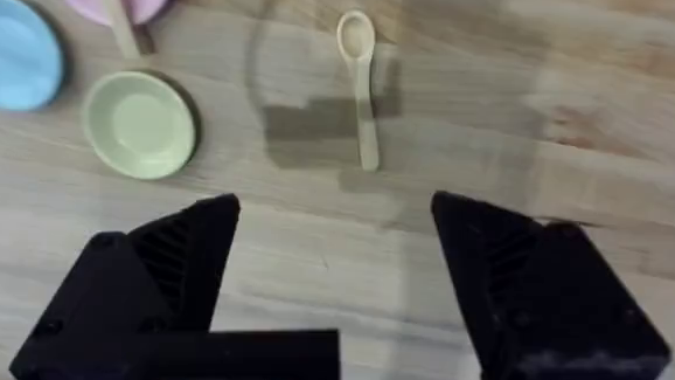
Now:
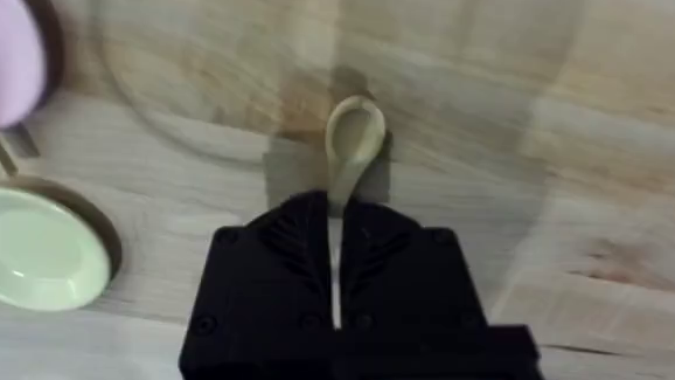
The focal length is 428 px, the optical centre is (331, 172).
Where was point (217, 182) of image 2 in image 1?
[273, 69]
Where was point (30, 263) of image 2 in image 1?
[141, 142]
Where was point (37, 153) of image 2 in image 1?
[154, 51]
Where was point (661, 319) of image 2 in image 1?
[629, 186]
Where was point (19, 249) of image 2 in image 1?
[134, 130]
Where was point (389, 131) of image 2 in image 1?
[390, 20]
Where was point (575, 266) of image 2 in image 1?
[545, 133]
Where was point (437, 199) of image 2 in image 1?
[429, 75]
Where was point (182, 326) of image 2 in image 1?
[244, 204]
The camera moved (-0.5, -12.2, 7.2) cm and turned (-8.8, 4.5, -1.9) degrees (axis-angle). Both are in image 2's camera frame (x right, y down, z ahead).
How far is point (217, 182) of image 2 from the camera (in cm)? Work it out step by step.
Match in image 1: (273, 69)
Lens distortion: small
With the camera's turn undone = (273, 69) rotated by (8.8, -4.5, 1.9) degrees = (239, -8)
Disparity in y = -8 - 182 = -190 px
Pixels from centre = -8 - 172 = -180 px
Depth = (focal length · move down - pixels from centre · move ahead) / disparity = (428 · (-12.2) - (-180) · 7.2) / (-190) = (-5221.6 - (-1296)) / (-190) = -3925.6 / (-190) = 20.7 cm
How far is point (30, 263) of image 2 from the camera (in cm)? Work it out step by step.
Match in image 1: (141, 142)
Lens distortion: small
With the camera's turn undone = (141, 142) rotated by (8.8, -4.5, 1.9) degrees = (96, 65)
Disparity in y = 65 - 263 = -198 px
Pixels from centre = 65 - 172 = -107 px
Depth = (focal length · move down - pixels from centre · move ahead) / disparity = (428 · (-12.2) - (-107) · 7.2) / (-198) = (-5221.6 - (-770.4)) / (-198) = -4451.2 / (-198) = 22.5 cm
